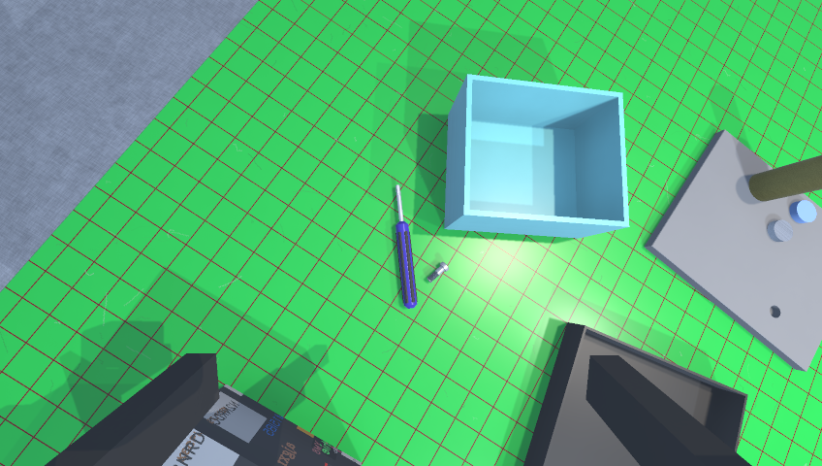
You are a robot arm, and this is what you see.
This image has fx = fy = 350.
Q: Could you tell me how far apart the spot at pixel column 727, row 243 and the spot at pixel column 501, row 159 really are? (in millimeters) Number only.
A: 247
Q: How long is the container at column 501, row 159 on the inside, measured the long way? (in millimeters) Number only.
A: 128
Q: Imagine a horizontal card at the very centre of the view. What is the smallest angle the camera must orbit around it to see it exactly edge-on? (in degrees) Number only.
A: 79
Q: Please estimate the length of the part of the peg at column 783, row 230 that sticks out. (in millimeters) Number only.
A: 6
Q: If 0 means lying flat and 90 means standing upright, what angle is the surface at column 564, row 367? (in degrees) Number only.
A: 90
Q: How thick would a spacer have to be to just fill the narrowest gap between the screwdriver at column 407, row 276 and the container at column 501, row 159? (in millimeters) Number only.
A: 34
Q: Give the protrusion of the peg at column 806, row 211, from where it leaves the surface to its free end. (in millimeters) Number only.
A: 7
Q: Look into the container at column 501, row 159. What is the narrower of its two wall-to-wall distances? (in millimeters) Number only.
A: 107
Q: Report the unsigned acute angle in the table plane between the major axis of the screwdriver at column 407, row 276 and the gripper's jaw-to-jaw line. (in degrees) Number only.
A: 83
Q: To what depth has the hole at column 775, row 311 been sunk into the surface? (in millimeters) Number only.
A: 7
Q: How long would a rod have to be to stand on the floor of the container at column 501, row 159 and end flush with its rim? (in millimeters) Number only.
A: 64
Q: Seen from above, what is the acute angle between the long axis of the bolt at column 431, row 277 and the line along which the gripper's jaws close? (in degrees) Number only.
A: 41
